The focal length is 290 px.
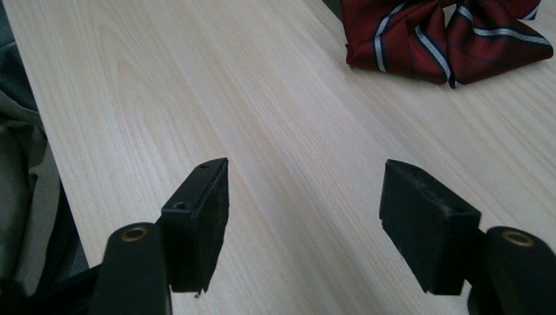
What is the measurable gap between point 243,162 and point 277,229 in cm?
4.8

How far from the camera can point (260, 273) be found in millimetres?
165

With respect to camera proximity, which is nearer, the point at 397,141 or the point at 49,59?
the point at 397,141

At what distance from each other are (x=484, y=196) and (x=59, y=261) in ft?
1.104

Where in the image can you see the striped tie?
[445,36]

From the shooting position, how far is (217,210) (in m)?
0.089

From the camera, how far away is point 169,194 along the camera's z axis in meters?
0.184

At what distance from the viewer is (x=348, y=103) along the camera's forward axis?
0.640 feet

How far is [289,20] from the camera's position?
221mm

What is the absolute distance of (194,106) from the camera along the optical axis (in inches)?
7.98

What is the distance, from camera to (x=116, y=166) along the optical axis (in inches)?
7.60

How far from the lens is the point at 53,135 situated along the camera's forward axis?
20.4 centimetres

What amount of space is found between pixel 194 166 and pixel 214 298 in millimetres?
82

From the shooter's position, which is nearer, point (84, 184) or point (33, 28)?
point (84, 184)

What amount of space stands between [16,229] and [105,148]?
13.2 cm

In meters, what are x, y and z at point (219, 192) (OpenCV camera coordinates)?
(-0.018, 0.011, 0.091)

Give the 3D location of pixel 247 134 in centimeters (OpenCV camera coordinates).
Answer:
(-2.1, -1.5, 19.3)

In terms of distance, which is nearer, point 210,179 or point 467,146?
point 210,179
